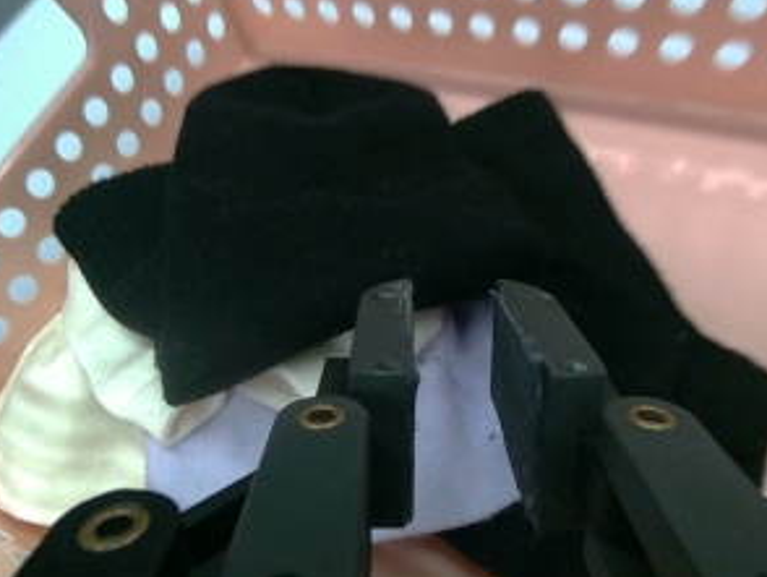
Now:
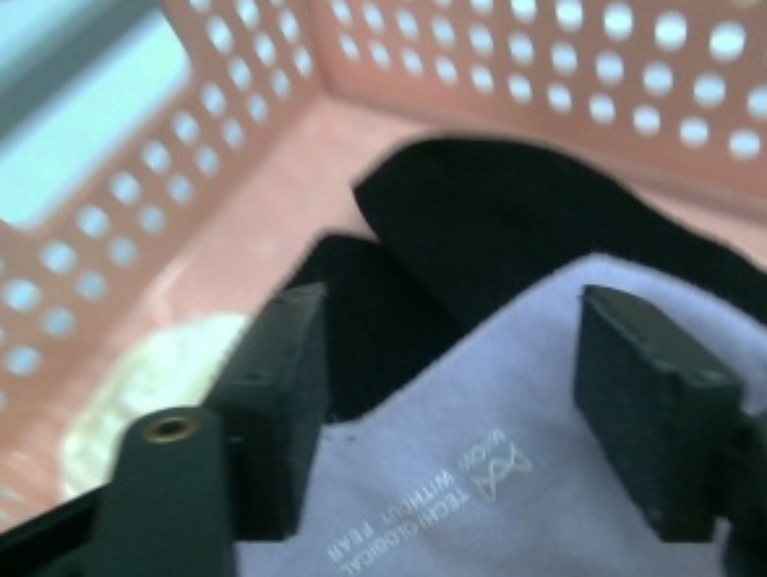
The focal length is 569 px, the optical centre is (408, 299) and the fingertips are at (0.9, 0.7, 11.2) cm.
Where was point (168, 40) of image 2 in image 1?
[60, 22]
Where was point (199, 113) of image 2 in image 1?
[109, 95]
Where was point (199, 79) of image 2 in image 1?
[102, 59]
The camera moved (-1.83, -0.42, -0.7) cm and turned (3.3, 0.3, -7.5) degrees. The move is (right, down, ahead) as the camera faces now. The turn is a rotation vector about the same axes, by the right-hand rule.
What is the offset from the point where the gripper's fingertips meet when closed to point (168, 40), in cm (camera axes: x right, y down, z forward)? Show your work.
Same point in image 1: (60, 22)
Lens distortion: small
Corrected for the turn = (60, 22) rotated by (-3.3, -0.3, 7.5) degrees = (102, 19)
Parallax in x = 102 - 168 = -66 px
Pixels from centre = 102 - 408 = -306 px
Depth = (focal length * move right - pixels from centre * move ahead) / parallax = (569 * (-1.83) - (-306) * (-0.7)) / (-66) = (-1041.27 - 214.2) / (-66) = -1255.47 / (-66) = 19.0 cm
Right of the camera ≈ -8.1 cm
Down from the camera ≈ -8.7 cm
From the fingertips = (right, down, depth) - fingertips = (-8.1, -8.7, 19.0) - (0.9, 0.7, 11.2) = (-9.0, -9.4, 7.8) cm
If I closed now, would that point be between the fingertips? no
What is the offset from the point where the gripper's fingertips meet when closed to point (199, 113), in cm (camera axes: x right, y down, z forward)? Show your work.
Same point in image 1: (109, 95)
Lens distortion: small
Corrected for the turn = (109, 95) rotated by (-3.3, -0.3, 7.5) degrees = (138, 94)
Parallax in x = 138 - 199 = -61 px
Pixels from centre = 138 - 408 = -270 px
Depth = (focal length * move right - pixels from centre * move ahead) / parallax = (569 * (-1.83) - (-270) * (-0.7)) / (-61) = (-1041.27 - 189) / (-61) = -1230.27 / (-61) = 20.2 cm
Right of the camera = (x - centre x) * depth / focal length = (199 - 408) * 20.2 / 569 = -7.4 cm
Down from the camera = (y - centre y) * depth / focal length = (113 - 299) * 20.2 / 569 = -6.6 cm
From the fingertips = (right, down, depth) - fingertips = (-7.4, -6.6, 20.2) - (0.9, 0.7, 11.2) = (-8.3, -7.3, 9.0) cm
If I closed now, would that point be between the fingertips? no
